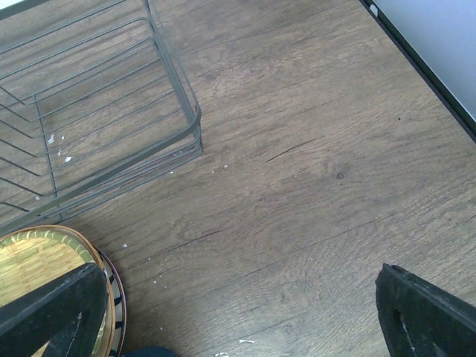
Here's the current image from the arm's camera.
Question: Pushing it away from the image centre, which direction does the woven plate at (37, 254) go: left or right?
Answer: left

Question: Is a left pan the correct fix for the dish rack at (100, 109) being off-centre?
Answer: yes

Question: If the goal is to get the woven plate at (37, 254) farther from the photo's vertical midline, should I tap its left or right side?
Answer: right

